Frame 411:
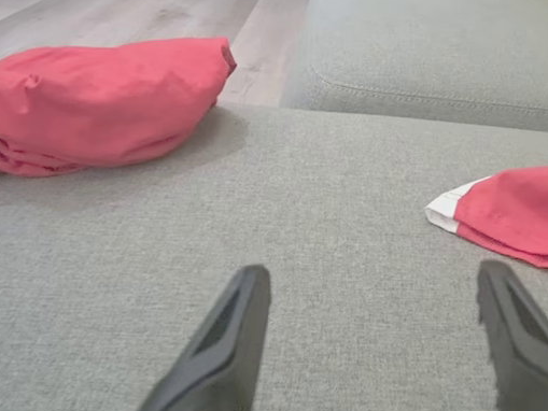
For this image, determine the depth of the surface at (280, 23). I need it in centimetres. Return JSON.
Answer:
{"estimate_cm": 204.1}
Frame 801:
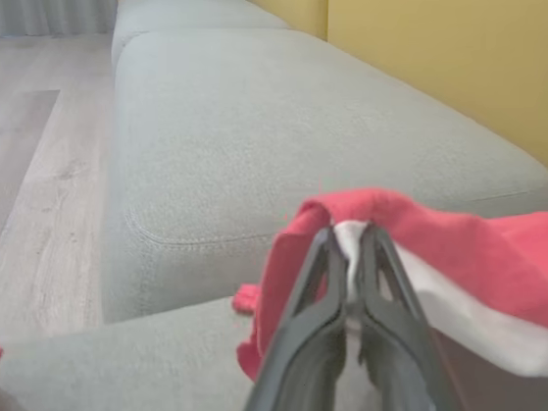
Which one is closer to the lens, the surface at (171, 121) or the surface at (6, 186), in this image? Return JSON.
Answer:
{"estimate": "surface at (171, 121)"}
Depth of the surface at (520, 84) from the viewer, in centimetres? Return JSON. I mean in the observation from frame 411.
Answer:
{"estimate_cm": 61.2}
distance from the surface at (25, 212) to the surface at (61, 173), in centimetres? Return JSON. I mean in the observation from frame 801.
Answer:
{"estimate_cm": 20.8}
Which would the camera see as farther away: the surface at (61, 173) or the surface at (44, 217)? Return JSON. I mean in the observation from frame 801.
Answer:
{"estimate": "surface at (61, 173)"}
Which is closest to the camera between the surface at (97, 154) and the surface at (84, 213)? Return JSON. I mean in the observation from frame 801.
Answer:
{"estimate": "surface at (84, 213)"}
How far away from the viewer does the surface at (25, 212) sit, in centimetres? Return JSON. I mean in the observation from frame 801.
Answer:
{"estimate_cm": 121.2}
